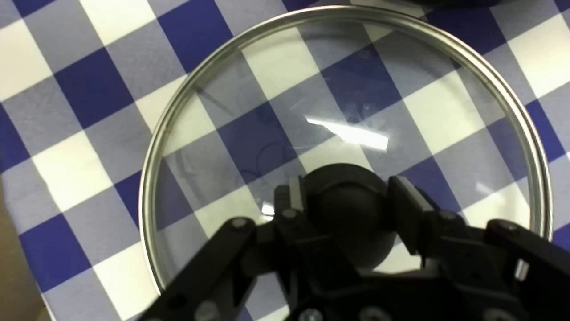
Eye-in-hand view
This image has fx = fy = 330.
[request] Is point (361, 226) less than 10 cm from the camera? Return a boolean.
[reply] False
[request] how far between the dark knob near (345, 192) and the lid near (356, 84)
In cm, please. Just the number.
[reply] 9.5
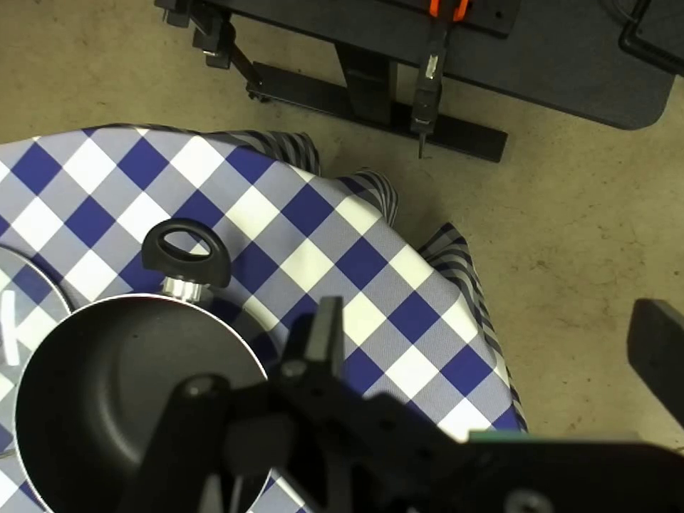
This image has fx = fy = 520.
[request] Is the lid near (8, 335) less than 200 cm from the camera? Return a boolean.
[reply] True
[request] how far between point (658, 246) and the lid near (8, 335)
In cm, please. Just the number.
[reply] 127.4
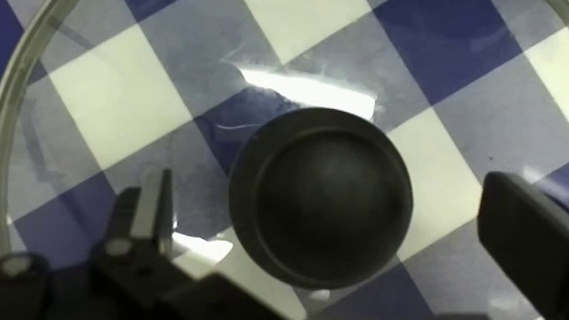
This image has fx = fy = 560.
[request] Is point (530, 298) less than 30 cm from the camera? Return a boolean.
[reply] True
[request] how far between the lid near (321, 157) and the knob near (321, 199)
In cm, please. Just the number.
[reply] 1.2
